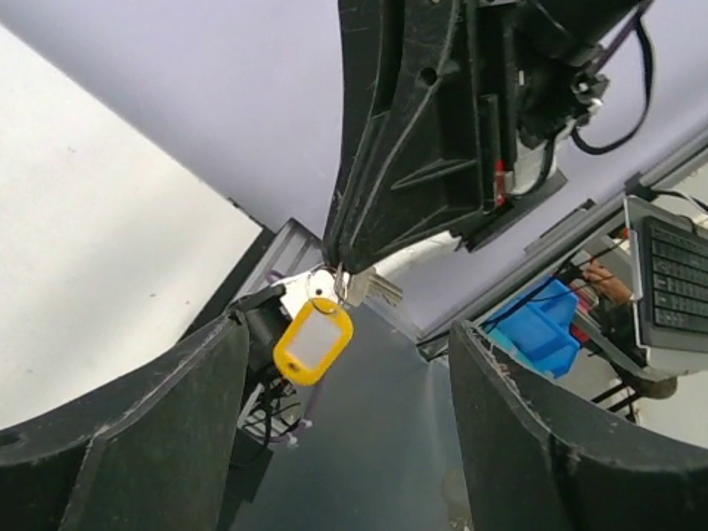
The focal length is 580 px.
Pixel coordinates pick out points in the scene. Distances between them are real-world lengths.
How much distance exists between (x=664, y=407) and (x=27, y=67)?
2.884 meters

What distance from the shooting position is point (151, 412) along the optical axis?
0.290 ft

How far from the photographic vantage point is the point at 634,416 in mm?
2791

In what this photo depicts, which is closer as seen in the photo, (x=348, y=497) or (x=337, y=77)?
(x=348, y=497)

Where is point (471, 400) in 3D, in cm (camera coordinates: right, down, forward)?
(2.4, 2.7, 11.6)

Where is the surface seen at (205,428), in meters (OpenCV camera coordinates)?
(-0.029, 0.032, 0.116)

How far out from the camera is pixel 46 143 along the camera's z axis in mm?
711

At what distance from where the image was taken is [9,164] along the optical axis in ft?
2.179

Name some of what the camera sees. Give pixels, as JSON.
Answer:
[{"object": "yellow keyring", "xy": [313, 341]}, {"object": "small silver key", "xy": [370, 289]}]

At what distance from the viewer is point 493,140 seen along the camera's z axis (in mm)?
246

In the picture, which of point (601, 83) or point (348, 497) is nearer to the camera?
point (601, 83)

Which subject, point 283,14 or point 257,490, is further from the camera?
point 283,14

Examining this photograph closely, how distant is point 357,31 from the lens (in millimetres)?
238

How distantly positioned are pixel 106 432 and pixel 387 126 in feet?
0.551

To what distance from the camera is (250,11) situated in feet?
2.387

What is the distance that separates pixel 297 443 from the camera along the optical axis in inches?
26.82

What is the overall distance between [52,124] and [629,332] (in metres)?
1.262

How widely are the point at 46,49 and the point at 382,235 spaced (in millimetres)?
790
